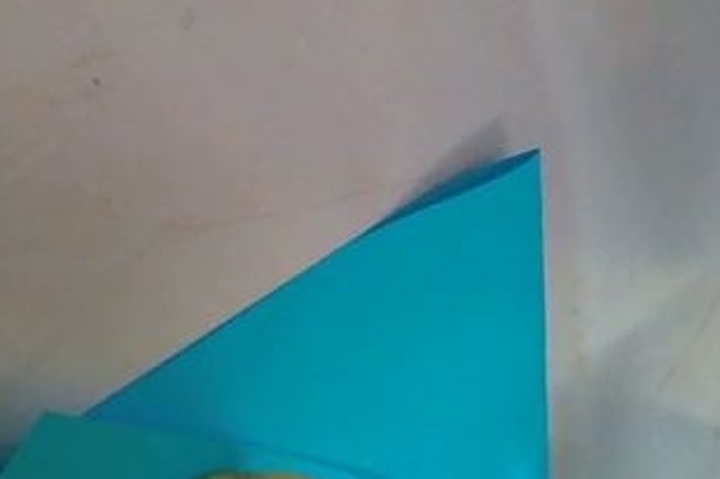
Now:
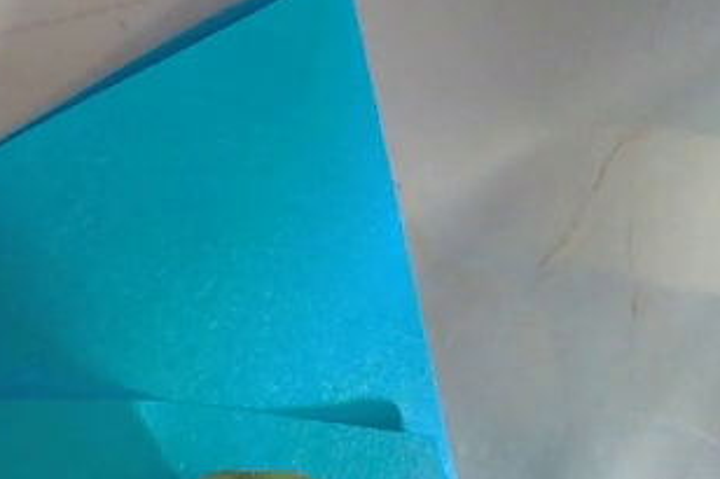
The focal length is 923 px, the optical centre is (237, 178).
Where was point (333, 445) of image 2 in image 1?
out of view
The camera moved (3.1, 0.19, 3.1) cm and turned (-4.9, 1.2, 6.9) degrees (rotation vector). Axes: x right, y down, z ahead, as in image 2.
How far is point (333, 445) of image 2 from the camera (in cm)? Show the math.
Same point in image 1: out of view, so can't triangulate
Depth: about 10.4 cm
